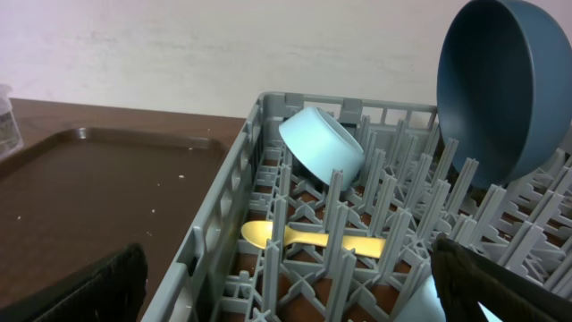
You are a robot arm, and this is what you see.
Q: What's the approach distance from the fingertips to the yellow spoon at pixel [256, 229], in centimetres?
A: 17.2 centimetres
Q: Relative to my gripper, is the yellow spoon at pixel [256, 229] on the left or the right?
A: Left
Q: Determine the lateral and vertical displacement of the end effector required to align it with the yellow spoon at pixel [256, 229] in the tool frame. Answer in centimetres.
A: Left: 2.8 centimetres and down: 12.0 centimetres
